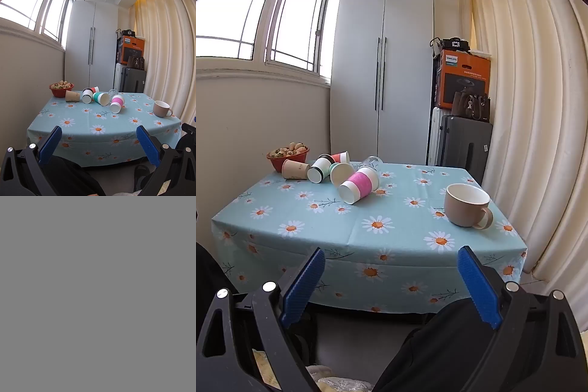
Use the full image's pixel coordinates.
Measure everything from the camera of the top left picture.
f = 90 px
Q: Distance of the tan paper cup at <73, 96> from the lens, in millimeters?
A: That's 535 millimeters.
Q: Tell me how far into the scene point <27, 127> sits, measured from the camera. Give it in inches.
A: Its depth is about 23.5 inches.
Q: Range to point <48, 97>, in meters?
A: Approximately 1.095 meters.
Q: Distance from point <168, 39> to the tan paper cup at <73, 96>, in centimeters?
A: About 136.2 centimeters.
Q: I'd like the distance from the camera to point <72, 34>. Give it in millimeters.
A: It's about 1472 millimeters away.
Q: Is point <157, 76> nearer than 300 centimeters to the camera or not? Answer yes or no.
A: yes
